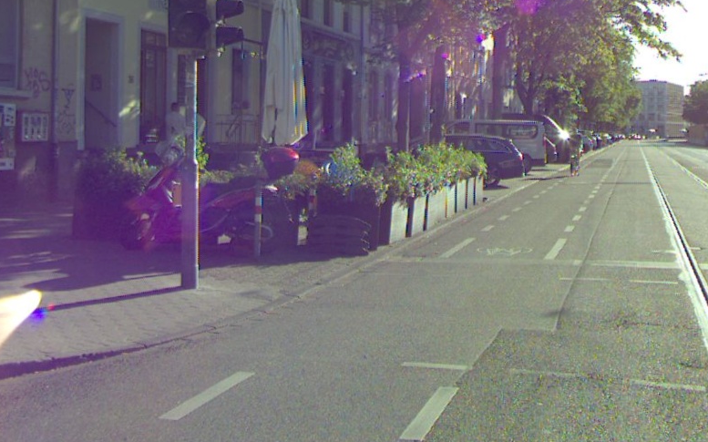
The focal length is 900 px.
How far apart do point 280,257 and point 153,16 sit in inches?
388

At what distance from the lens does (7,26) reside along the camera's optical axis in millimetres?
14695

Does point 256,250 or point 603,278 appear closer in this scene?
point 603,278

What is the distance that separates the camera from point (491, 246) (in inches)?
492

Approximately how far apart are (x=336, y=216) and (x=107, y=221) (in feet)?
9.64

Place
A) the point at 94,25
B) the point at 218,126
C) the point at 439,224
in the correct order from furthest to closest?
the point at 218,126 → the point at 94,25 → the point at 439,224

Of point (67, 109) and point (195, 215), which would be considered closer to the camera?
point (195, 215)

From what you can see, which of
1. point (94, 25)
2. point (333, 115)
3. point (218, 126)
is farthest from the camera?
point (333, 115)

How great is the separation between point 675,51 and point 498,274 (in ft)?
154

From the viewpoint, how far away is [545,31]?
4315 cm

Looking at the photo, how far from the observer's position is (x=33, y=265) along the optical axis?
966 centimetres

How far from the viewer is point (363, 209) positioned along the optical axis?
486 inches

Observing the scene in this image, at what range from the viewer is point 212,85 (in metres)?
22.0

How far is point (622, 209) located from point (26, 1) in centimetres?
1152

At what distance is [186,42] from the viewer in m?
8.55

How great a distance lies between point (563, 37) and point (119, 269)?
3988 cm

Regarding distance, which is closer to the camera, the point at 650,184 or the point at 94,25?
the point at 94,25

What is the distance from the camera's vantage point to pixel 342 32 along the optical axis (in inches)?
1189

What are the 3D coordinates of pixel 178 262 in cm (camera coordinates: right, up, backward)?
(-197, -44, -1015)

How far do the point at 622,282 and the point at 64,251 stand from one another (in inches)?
247

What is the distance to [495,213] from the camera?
17.3 metres

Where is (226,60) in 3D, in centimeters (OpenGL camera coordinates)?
(-327, 395, -2259)

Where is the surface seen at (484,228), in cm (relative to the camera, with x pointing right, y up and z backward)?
(211, -9, -1474)
